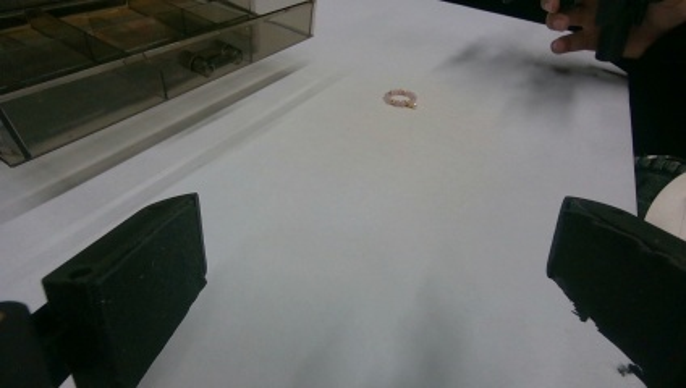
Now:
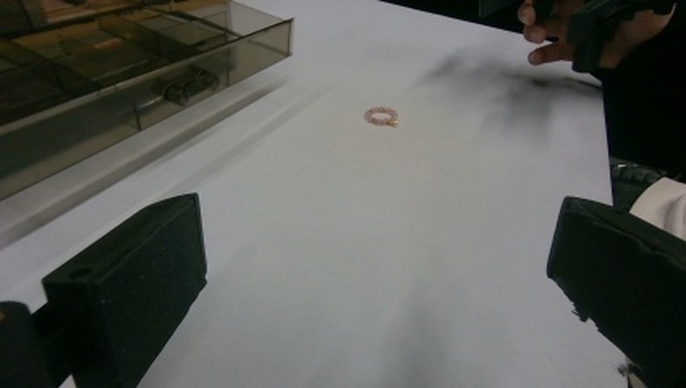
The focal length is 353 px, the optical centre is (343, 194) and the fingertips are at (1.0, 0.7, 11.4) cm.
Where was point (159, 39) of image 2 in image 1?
[185, 16]
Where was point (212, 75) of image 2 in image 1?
[237, 49]
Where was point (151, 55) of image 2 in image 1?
[177, 33]
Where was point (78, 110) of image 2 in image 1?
[106, 78]
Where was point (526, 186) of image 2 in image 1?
[547, 171]
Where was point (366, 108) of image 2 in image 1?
[385, 90]
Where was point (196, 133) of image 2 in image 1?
[219, 109]
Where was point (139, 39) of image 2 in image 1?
[167, 18]
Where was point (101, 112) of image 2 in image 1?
[129, 82]
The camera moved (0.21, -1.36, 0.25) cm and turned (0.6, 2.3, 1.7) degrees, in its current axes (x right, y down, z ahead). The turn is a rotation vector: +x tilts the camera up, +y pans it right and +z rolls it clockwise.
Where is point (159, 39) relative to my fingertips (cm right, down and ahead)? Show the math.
Match in image 1: (185, 16)
Lens distortion: small
Corrected for the turn = (185, 16) rotated by (-0.6, -2.3, -1.7) degrees = (163, 22)
Shift in y = 22 − 39 = -17 px
Pixels from centre = 22 − 194 = -172 px
Depth = (focal length × move down − pixels from centre × move ahead) / shift = (353 × (-1.36) − (-172) × 0.25) / (-17) = (-480.08 − (-43)) / (-17) = -437.08 / (-17) = 25.7 cm
Right of the camera ≈ -13.5 cm
Down from the camera ≈ -11.4 cm
Offset = (right, down, depth) − fingertips = (-13.5, -11.4, 25.7) − (1.0, 0.7, 11.4) = (-14.5, -12.1, 14.3) cm
Between the fingers? no
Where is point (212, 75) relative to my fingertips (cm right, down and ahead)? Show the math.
Match in image 1: (237, 49)
Lens distortion: small
Corrected for the turn = (237, 49) rotated by (-0.6, -2.3, -1.7) degrees = (218, 55)
Shift in y = 55 − 75 = -20 px
Pixels from centre = 55 − 194 = -139 px
Depth = (focal length × move down − pixels from centre × move ahead) / shift = (353 × (-1.36) − (-139) × 0.25) / (-20) = (-480.08 − (-34.75)) / (-20) = -445.33 / (-20) = 22.3 cm
Right of the camera = (x − centre x) × depth / focal length = (212 − 343) × 22.3 / 353 = -8.3 cm
Down from the camera = (y − centre y) × depth / focal length = (75 − 194) × 22.3 / 353 = -7.5 cm
Offset = (right, down, depth) − fingertips = (-8.3, -7.5, 22.3) − (1.0, 0.7, 11.4) = (-9.3, -8.2, 10.9) cm
Between the fingers? no
